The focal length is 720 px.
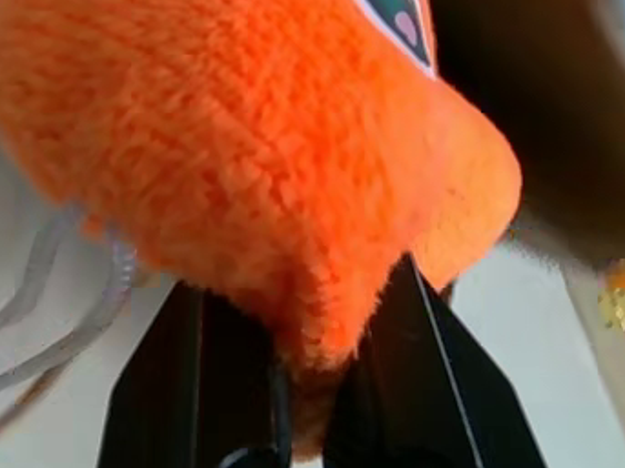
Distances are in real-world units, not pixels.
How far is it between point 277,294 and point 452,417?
18 mm

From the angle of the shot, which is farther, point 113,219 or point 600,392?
point 600,392

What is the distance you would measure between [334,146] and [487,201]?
2.52 inches

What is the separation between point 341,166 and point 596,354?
519mm

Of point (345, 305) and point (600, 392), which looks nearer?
point (345, 305)

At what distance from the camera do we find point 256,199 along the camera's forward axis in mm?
61

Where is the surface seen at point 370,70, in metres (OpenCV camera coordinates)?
(0.006, -0.016, 0.070)

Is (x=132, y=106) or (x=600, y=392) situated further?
(x=600, y=392)

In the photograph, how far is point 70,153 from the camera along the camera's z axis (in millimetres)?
67

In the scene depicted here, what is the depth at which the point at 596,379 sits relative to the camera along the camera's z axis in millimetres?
531

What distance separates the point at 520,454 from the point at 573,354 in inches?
18.93

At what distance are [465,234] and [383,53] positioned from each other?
50mm

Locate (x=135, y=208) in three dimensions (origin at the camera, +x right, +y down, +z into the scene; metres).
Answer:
(-0.016, -0.002, 0.065)

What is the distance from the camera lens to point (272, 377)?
6.1cm

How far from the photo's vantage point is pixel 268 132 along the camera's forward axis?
0.206 feet

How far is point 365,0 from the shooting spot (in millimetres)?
76

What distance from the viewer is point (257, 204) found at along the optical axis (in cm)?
6.1

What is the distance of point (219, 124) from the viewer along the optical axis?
0.203ft

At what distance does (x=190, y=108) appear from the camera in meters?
0.063

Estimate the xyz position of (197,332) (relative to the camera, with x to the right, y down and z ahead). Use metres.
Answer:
(-0.010, 0.009, 0.063)

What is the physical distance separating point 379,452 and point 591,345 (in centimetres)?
51.5
